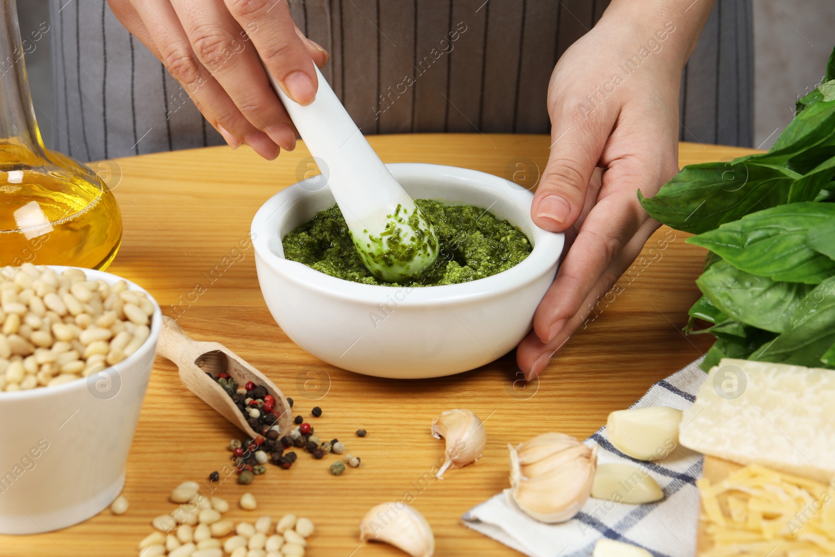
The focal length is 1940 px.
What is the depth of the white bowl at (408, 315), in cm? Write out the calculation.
Edge pixels: (253, 247), (563, 247)
Real size ≈ 15.0 cm
Size in the image = 563 - 253 = 310 px
Depth = focal length · real size / size in the image = 1940 · 15.0 / 310 = 93.9 cm
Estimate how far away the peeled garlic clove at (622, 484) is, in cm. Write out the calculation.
Edge pixels: (592, 484), (663, 494)
Real size ≈ 3.3 cm
Size in the image = √((663 - 592)² + (494 - 484)²) = 72 px
Depth = focal length · real size / size in the image = 1940 · 3.3 / 72 = 88.9 cm
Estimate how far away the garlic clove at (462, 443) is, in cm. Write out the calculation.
Edge pixels: (441, 413), (441, 478)
Real size ≈ 3.1 cm
Size in the image = 478 - 413 = 65 px
Depth = focal length · real size / size in the image = 1940 · 3.1 / 65 = 92.5 cm
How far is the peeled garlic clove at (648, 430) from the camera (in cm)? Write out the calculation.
Edge pixels: (606, 433), (678, 433)
Real size ≈ 3.4 cm
Size in the image = 678 - 606 = 72 px
Depth = focal length · real size / size in the image = 1940 · 3.4 / 72 = 91.6 cm
